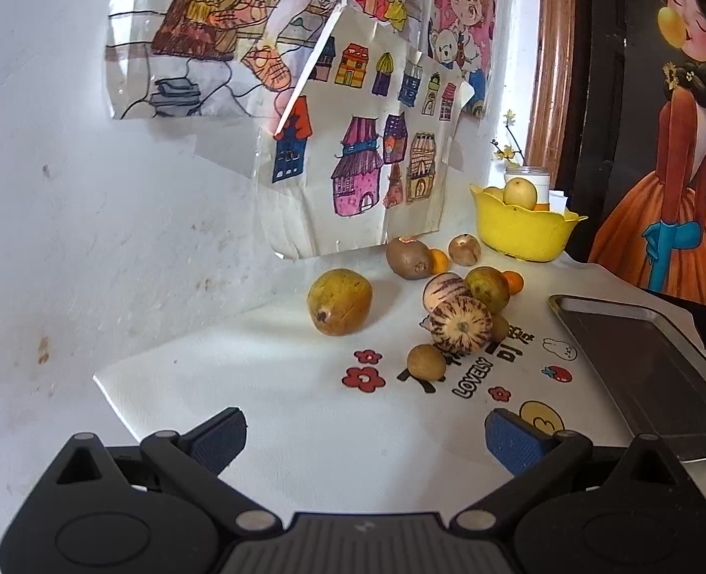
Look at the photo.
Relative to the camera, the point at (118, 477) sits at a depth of 62 millimeters.
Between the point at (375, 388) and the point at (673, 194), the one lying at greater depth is the point at (673, 194).
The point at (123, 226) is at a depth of 227 millimeters.
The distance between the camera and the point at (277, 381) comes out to 253 millimeters.
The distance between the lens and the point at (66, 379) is 211 millimeters.
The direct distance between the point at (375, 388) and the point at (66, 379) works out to 233 millimeters.
